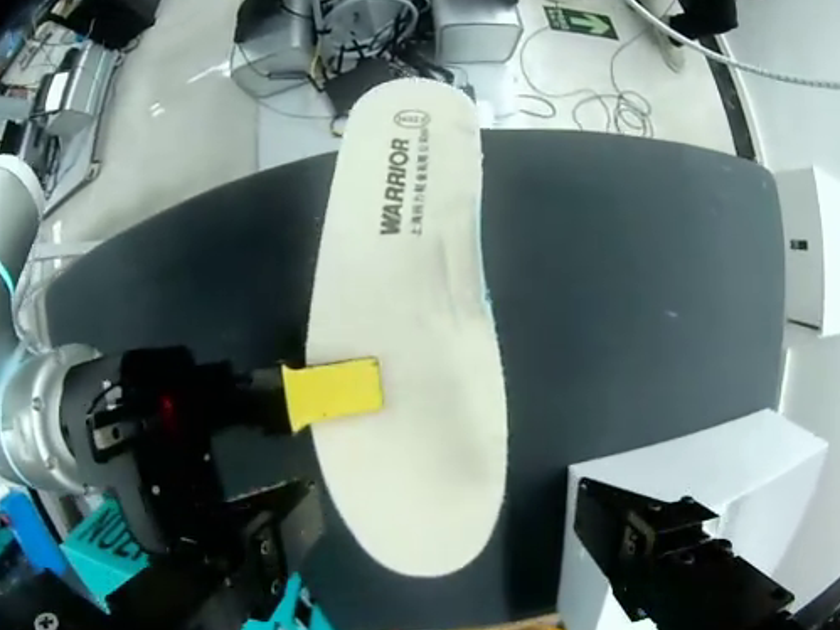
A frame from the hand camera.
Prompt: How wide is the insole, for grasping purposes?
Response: 79 millimeters

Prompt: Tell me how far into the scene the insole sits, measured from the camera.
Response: 144 millimeters

